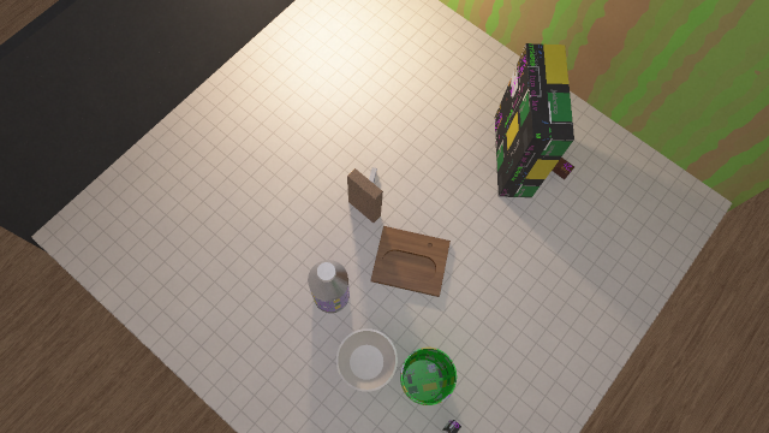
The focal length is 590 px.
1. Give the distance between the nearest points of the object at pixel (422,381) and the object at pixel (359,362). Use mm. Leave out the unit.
9
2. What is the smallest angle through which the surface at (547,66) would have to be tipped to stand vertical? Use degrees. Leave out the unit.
90
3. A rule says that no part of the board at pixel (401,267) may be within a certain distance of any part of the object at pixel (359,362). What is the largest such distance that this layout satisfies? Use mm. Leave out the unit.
101
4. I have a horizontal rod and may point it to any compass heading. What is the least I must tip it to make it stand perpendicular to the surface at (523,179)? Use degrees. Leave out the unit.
0
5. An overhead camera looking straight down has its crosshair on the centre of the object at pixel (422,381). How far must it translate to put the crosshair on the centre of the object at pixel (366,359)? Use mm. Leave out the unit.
108
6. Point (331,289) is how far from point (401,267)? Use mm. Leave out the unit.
207
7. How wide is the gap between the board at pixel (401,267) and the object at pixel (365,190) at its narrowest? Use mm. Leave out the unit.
20
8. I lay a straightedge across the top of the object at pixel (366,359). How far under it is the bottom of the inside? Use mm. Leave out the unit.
39
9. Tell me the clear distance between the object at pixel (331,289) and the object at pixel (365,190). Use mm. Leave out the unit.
131
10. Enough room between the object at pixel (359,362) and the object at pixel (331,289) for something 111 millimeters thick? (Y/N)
N.
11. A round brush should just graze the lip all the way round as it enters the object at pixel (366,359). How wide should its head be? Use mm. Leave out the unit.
101
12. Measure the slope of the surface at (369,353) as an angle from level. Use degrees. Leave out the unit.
1
